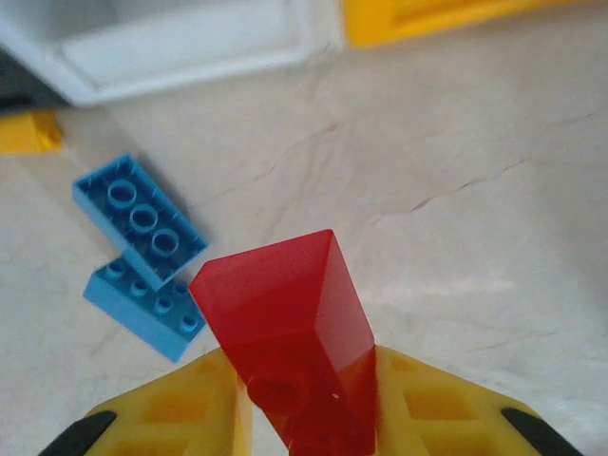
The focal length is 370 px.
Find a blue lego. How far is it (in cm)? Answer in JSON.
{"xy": [119, 197], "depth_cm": 18.6}
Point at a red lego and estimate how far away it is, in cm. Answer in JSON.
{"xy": [279, 304], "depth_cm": 6.9}
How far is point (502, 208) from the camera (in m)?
0.165
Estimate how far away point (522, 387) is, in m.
0.191
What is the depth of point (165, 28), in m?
0.136
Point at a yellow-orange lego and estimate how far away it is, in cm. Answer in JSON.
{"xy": [374, 23], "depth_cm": 12.3}
